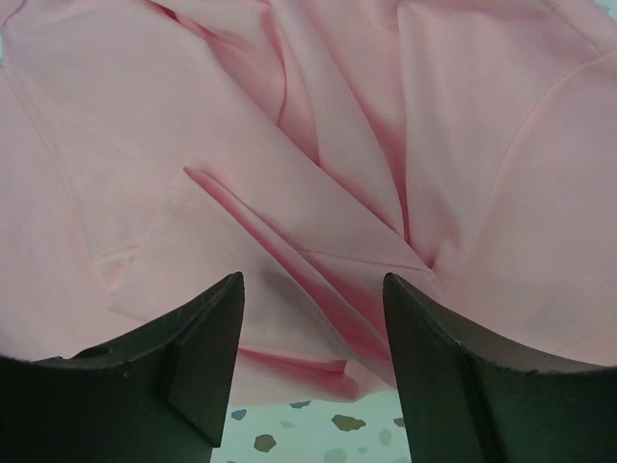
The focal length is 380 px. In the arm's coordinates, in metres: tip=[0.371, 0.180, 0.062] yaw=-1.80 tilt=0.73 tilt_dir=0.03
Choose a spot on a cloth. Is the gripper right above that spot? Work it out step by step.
Cloth: pixel (315, 147)
Where the gripper would land: (325, 268)
Error right in the picture ≈ -0.010 m
Error up in the picture ≈ 0.054 m
Picture right, in the arm's axes = (cos(yaw), sin(yaw)) = (cos(-1.80), sin(-1.80)) = (-0.227, -0.974)
Picture up, in the arm's axes = (-sin(yaw), cos(yaw)) = (0.974, -0.227)
Move = error right × picture right + error up × picture up = -0.010 × (-0.227, -0.974) + 0.054 × (0.974, -0.227) = (0.055, -0.003) m
Target = tip + move = (0.371, 0.180) + (0.055, -0.003) = (0.426, 0.177) m
Length of the move = √(0.055² + (-0.003)²) = 0.055 m
Lined up (within 0.02 m)? 0.055 ≥ 0.02, so no
